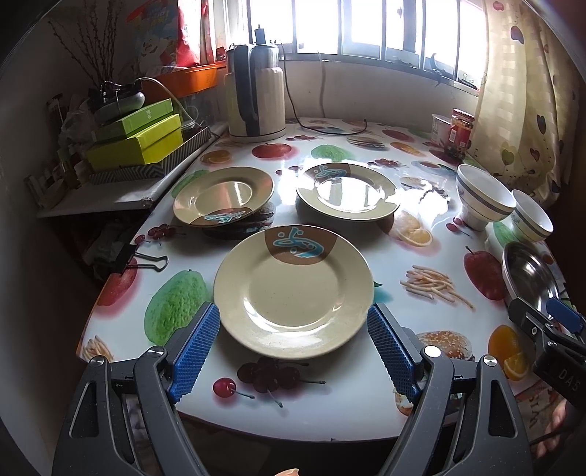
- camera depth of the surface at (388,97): 571 millimetres
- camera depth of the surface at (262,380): 154 millimetres
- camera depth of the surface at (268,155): 422 millimetres
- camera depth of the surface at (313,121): 610 millimetres
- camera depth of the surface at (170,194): 343 millimetres
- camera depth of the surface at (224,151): 456 millimetres
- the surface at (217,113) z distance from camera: 663 millimetres
